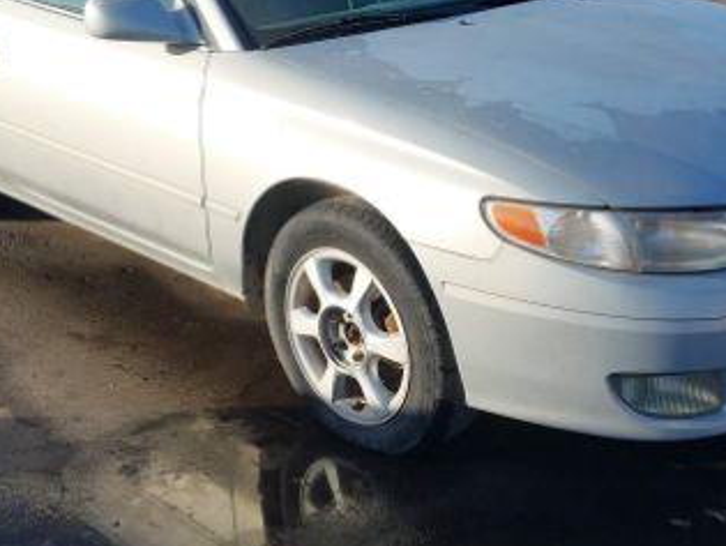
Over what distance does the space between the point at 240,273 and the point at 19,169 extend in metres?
1.34

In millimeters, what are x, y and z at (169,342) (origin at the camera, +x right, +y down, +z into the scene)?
(-664, 235, 4303)

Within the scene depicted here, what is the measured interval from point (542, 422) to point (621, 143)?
71 cm

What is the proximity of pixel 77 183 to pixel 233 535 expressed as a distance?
1.62 meters

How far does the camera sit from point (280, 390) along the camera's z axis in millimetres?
3922

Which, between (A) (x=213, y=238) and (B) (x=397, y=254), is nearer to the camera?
(B) (x=397, y=254)

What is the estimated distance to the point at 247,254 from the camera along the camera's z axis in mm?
3659

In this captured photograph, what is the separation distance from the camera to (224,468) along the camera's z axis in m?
3.49

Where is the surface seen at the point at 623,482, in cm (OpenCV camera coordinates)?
(68, 55, 328)

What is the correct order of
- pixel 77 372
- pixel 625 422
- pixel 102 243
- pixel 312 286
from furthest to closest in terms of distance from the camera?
pixel 102 243
pixel 77 372
pixel 312 286
pixel 625 422

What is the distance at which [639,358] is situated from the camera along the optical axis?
9.36 feet

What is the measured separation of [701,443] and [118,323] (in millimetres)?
2101

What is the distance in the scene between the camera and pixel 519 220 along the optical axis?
2908 millimetres

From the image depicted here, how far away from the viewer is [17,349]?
4.31m

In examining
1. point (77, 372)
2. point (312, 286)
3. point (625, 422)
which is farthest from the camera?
point (77, 372)

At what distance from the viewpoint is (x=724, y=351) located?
2840 mm

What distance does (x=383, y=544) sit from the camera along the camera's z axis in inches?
121

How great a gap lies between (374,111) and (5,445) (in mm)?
1471

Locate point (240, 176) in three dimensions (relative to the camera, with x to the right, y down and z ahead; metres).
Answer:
(-0.35, -0.28, 3.56)

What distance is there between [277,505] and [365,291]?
598 millimetres

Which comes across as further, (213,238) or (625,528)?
(213,238)

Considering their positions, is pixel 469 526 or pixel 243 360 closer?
pixel 469 526

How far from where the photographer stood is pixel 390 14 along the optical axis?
12.8 ft
